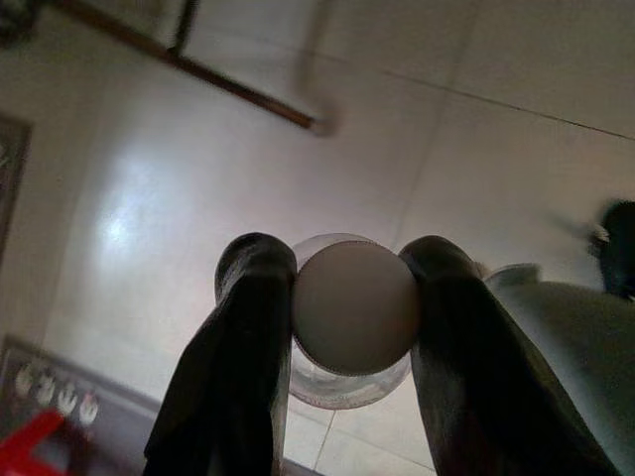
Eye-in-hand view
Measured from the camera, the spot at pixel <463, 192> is 24 inches away.
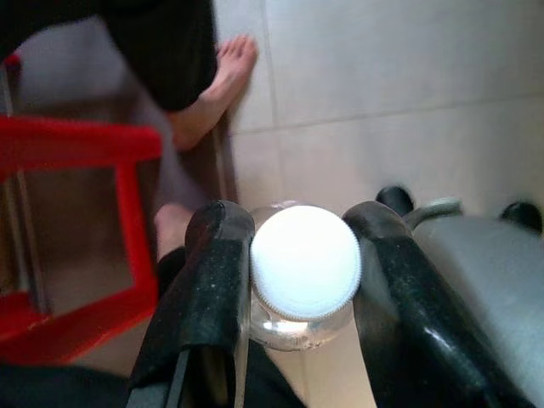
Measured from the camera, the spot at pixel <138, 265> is 23 inches away.
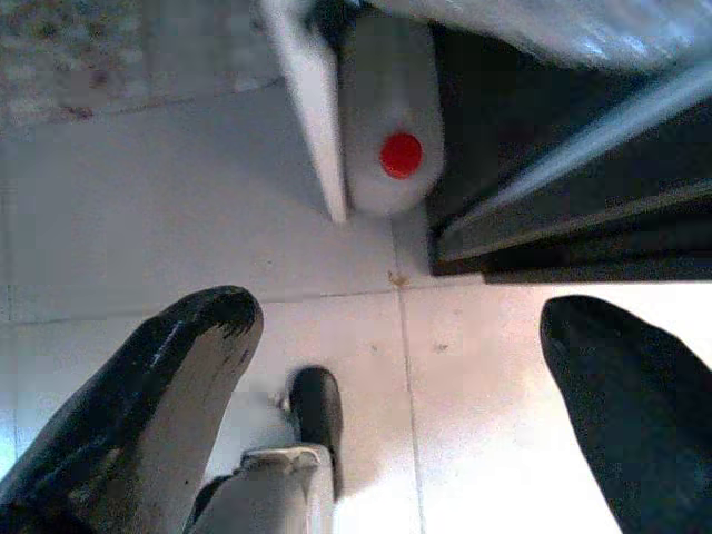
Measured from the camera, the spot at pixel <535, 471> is 26 inches away.
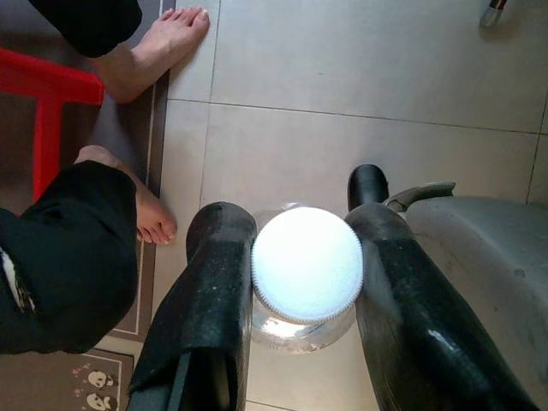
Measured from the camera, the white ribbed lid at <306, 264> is 3 inches away.
